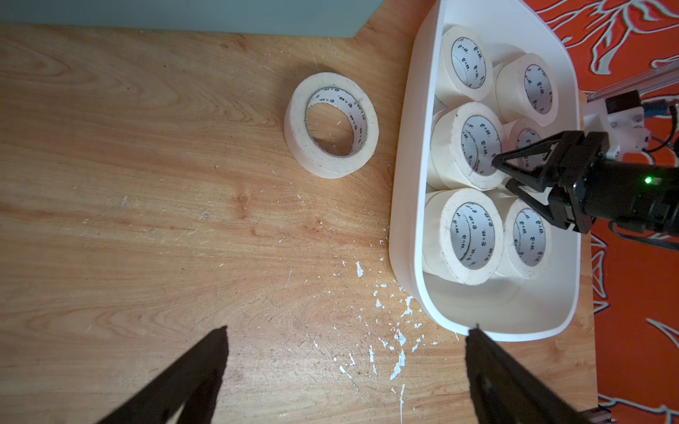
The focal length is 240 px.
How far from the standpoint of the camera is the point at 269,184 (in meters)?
0.28

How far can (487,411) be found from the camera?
0.08m

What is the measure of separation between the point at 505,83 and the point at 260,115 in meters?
0.40

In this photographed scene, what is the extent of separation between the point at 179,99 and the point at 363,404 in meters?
0.40

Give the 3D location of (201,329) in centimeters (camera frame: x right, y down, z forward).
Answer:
(-14.4, 11.8, 24.2)

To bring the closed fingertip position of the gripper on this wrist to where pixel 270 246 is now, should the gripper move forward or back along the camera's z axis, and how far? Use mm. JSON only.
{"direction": "forward", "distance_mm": 180}

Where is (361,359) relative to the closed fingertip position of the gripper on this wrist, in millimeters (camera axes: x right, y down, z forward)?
(25, 137, 213)

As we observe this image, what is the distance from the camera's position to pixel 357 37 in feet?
1.15

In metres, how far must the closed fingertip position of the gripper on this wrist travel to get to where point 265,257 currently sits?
0.20

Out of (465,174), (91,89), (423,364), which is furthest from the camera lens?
(423,364)

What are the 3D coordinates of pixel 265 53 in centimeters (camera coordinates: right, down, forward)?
(-9.5, -17.5, 29.2)

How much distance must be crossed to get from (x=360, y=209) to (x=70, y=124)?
0.992 ft

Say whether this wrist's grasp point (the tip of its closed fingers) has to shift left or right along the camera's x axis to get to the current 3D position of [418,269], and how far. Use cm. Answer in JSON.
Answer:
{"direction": "right", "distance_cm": 7.9}

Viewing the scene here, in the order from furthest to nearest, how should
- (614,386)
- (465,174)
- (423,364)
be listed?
(614,386), (423,364), (465,174)

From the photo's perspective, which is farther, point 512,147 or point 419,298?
point 512,147

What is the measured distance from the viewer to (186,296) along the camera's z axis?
23.9 cm

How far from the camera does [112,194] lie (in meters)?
0.22

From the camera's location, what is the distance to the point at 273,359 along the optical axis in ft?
0.88

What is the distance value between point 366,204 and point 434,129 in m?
0.14

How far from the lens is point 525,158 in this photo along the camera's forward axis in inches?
12.75

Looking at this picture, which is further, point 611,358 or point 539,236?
point 611,358

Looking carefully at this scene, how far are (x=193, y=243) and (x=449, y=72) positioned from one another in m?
0.41

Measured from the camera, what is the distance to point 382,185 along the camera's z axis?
0.34 meters

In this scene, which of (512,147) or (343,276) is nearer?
(343,276)

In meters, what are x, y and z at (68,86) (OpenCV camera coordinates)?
(-0.251, -0.102, 0.216)

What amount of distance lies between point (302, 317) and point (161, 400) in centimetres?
23.0

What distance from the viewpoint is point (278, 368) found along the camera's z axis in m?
0.27
